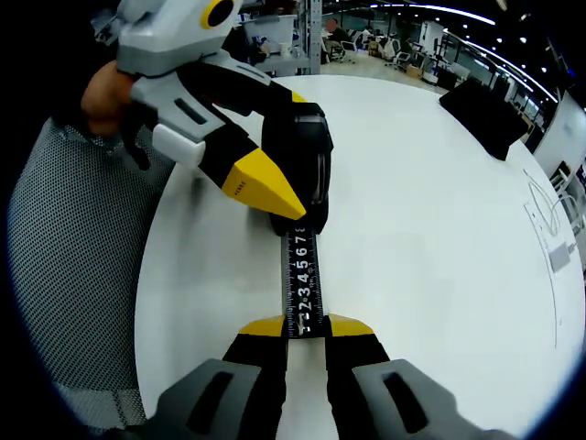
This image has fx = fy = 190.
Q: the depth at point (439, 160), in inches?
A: 8.2 in
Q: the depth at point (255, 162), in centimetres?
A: 9.7 cm
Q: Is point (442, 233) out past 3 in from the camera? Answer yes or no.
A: Yes
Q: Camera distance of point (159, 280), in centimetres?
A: 13.8 cm
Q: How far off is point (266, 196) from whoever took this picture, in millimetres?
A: 105 mm
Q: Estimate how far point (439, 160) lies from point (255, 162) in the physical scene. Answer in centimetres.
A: 24.7 cm
